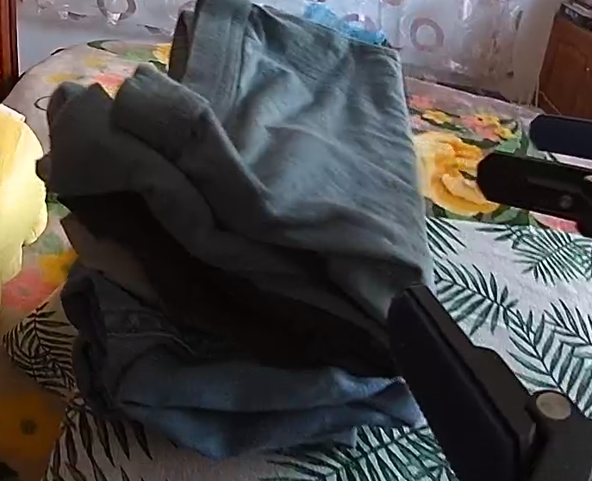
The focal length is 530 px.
Point (259, 320) is at a depth of 20 centimetres.
Point (456, 358) is at a depth of 9 centimetres.
Point (232, 387) is at a depth of 20 centimetres.
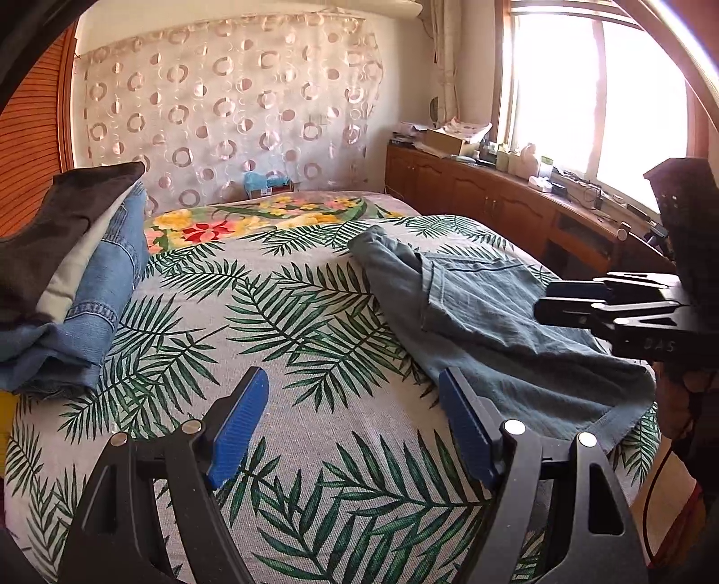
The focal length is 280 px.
Point (496, 117) is at a depth of 138 centimetres.
Point (352, 212) is at a depth of 116 centimetres.
Point (268, 197) is at a depth of 127 centimetres.
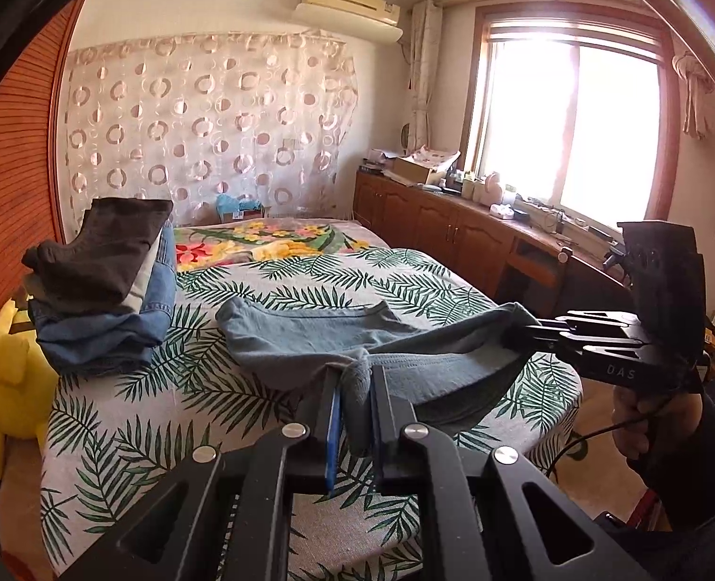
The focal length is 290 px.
Point (152, 350) is at a depth of 26 centimetres.
Point (314, 80) is at a depth of 175 centimetres.
Point (202, 145) is at a depth of 164 centimetres.
